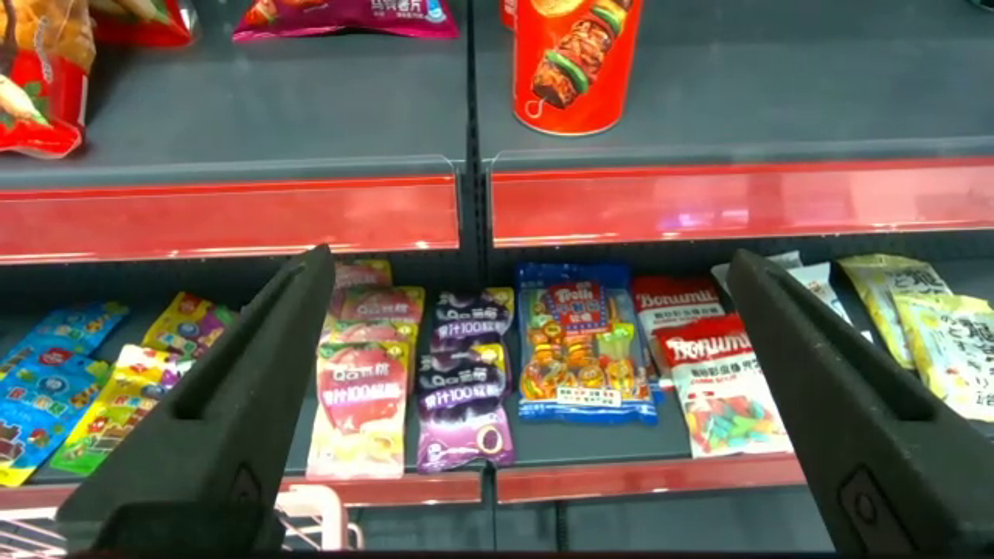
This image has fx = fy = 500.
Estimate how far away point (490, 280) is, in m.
0.734
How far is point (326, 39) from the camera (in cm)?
37.4
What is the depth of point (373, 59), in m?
0.349
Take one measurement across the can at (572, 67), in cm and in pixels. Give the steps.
Real span: about 6.1 cm
Opposite edges: (514, 67), (629, 67)
Span in the image = 629 - 514 = 115 px
